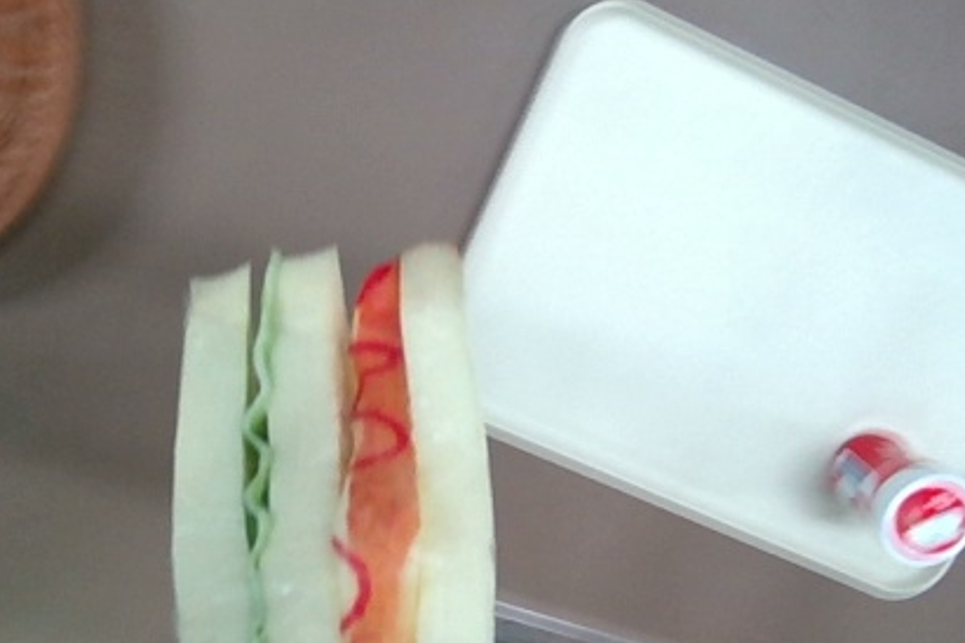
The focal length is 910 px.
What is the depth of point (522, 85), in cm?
52.8
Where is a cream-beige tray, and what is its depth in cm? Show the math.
Position in the image: (764, 289)
Endpoints: (674, 511), (867, 112)
Span in pixels = √((867 − 674)² + (511 − 112)²) = 443 px
Real span ≈ 26.9 cm
Depth = focal length × real span ÷ span in pixels = 910 × 26.9 ÷ 443 = 55.3 cm
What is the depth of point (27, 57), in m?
0.500
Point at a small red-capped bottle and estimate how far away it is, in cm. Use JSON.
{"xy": [900, 501], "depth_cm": 51.4}
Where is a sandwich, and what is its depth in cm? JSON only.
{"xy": [329, 559], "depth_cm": 13.5}
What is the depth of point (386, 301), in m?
0.163
